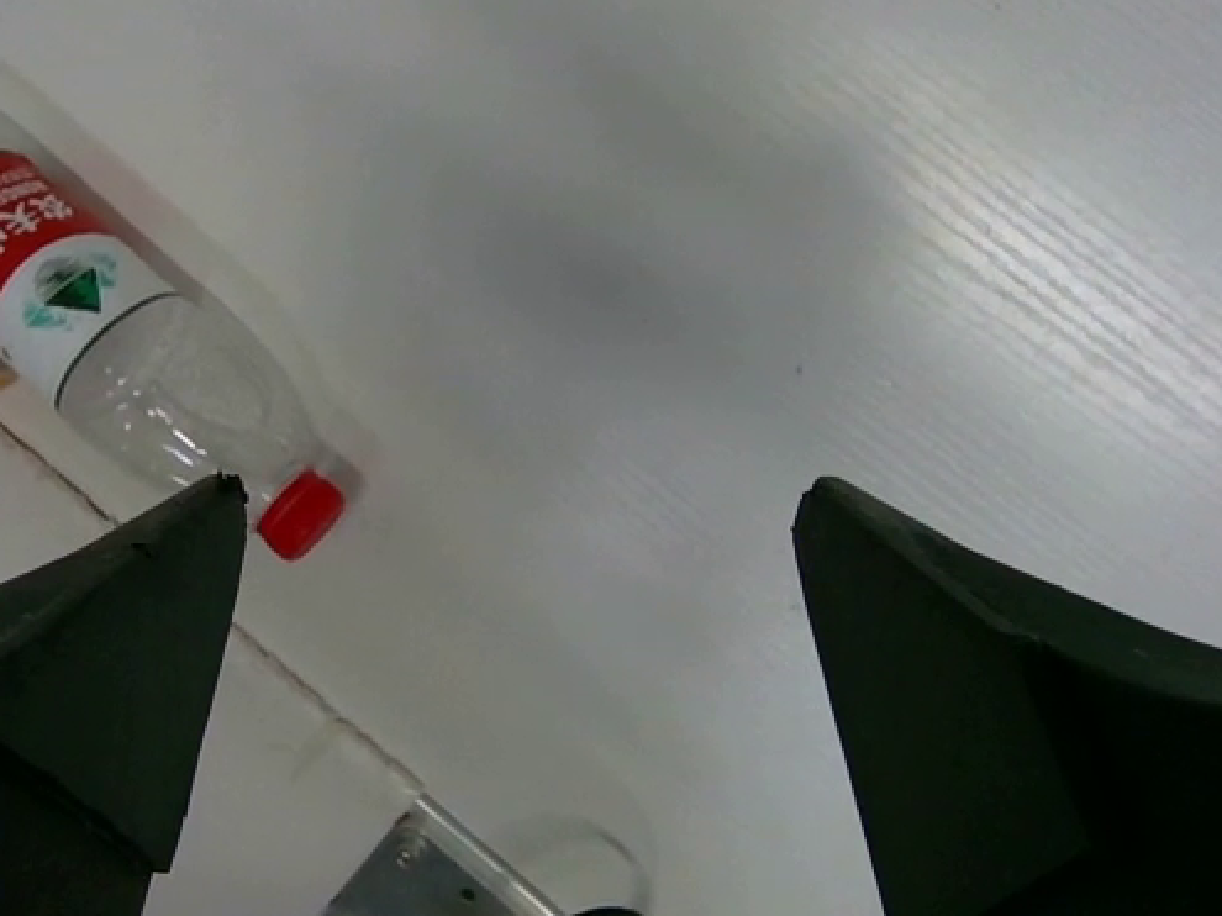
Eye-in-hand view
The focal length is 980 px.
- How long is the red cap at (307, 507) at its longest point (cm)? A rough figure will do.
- 3 centimeters
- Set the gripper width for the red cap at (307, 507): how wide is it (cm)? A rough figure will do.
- 2 centimeters
